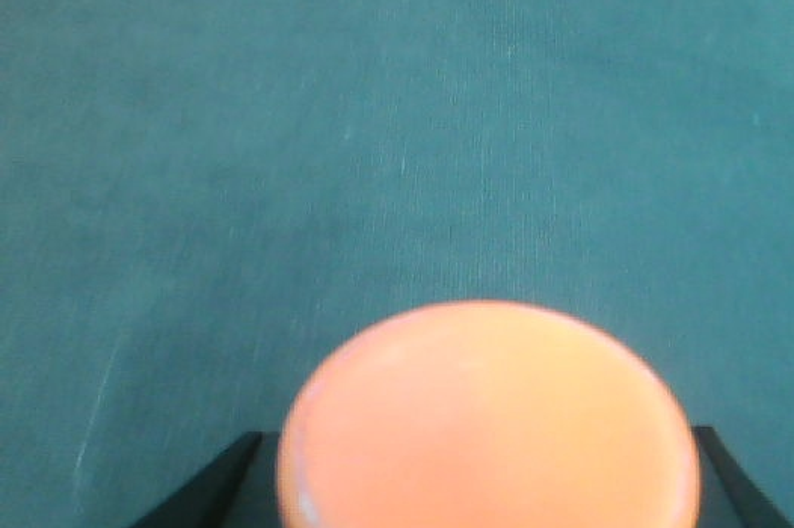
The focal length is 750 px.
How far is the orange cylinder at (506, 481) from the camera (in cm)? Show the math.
True size ≈ 4.3 cm
Opposite edges: (278, 481), (698, 481)
Apparent size = 698 − 278 = 420 px
Depth = focal length × true size ÷ apparent size = 750 × 4.3 ÷ 420 = 7.7 cm
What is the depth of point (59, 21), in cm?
46.1
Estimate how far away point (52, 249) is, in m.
0.370
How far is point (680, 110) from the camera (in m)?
0.439
